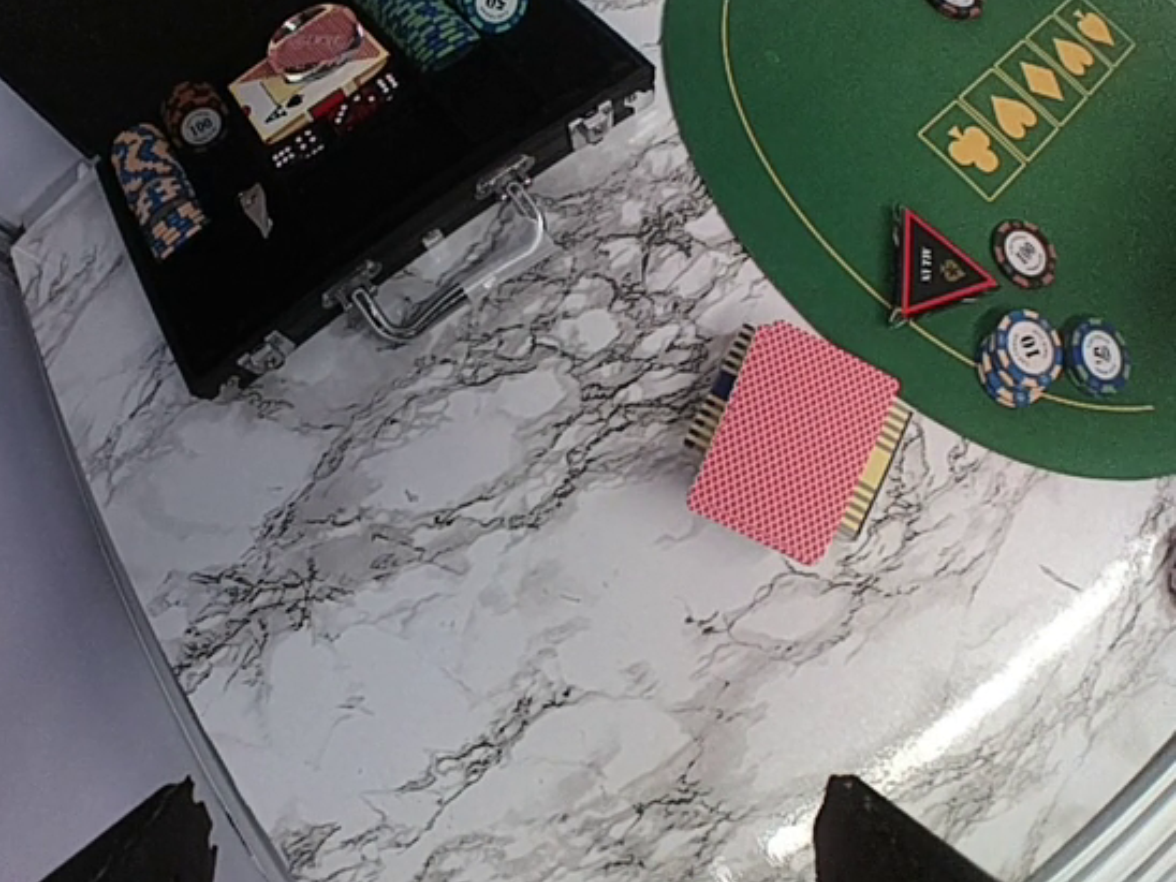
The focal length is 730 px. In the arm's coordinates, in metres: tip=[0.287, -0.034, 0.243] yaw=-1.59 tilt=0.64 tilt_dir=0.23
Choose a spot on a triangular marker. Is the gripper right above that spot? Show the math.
Triangular marker: at (941, 275)
Going straight down, the gripper lands at: (605, 665)
Gap right in the picture: about 0.180 m
Gap up in the picture: about 0.177 m
Picture right, in the arm's axes = (cos(yaw), sin(yaw)) = (cos(-1.59), sin(-1.59)) = (-0.019, -1.000)
Picture up, in the arm's axes = (-sin(yaw), cos(yaw)) = (1.000, -0.019)
Move = gap right * picture right + gap up * picture up = 0.180 * (-0.019, -1.000) + 0.177 * (1.000, -0.019) = (0.174, -0.183) m
Goal = tip + move = (0.287, -0.034) + (0.174, -0.183) = (0.461, -0.217) m
Length of the move = sqrt(0.174^2 + (-0.183)^2) = 0.253 m
Lined up (within 0.02 m)? 0.253 >= 0.02, so no
